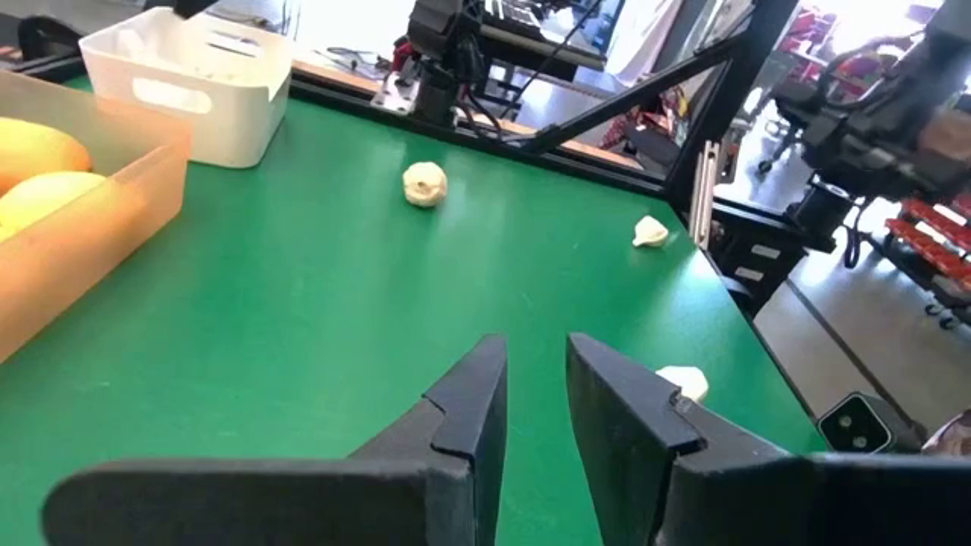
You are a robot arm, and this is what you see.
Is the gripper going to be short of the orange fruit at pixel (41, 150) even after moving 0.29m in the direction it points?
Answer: no
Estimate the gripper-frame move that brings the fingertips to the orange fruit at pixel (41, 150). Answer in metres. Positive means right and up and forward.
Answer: [-0.297, 0.026, 0.223]
